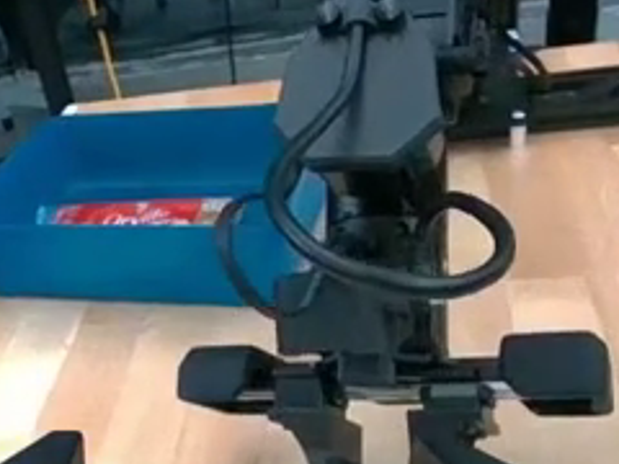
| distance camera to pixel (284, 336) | 0.35 meters |
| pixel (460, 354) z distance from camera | 0.50 meters |
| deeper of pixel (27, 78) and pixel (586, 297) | pixel (27, 78) |
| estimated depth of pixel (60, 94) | 2.34 meters |
